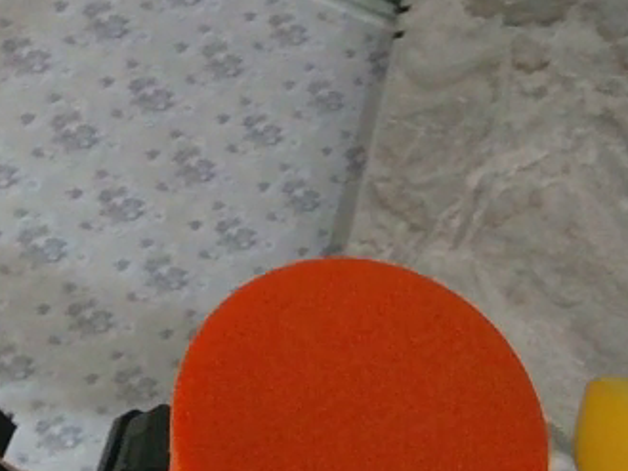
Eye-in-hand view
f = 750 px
Where is the orange bottle left-right relative to the gripper fingers, and how far? Answer in inches. Answer: Right: 0.6 inches
